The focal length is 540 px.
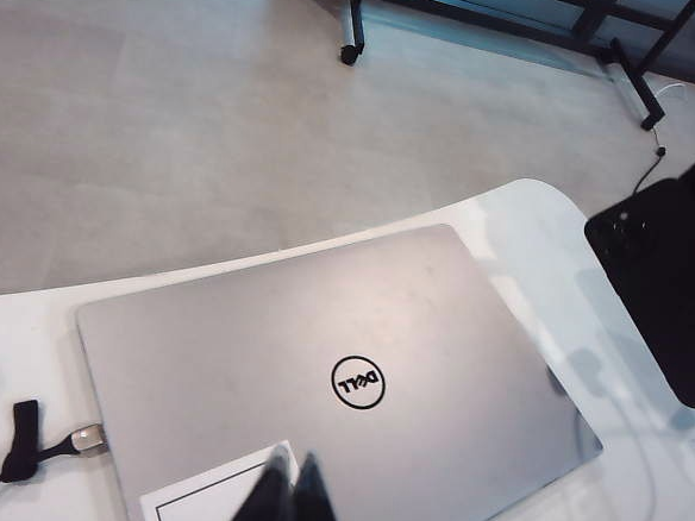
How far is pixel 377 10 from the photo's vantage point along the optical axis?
2.148 m

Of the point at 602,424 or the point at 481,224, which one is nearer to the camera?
the point at 602,424

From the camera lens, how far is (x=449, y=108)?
188.3cm

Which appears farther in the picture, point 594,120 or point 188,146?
point 594,120

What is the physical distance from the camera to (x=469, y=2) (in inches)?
89.07

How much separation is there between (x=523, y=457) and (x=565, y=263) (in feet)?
0.775

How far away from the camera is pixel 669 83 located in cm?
250.4

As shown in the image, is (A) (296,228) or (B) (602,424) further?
(A) (296,228)

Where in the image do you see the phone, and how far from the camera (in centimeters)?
[663,289], 40.9 centimeters

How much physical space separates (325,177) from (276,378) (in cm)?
118.3

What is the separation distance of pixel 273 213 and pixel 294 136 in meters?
0.313

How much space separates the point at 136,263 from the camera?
3.869ft

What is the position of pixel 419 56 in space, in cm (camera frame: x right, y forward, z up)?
(27.0, 202.9, 76.5)

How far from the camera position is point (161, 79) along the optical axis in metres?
1.550

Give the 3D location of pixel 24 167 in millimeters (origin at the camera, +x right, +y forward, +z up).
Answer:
(-740, 1243, 214)

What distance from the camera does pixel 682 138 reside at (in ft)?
7.300

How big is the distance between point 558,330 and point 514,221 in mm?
129

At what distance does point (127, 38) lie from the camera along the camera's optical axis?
161.5 cm
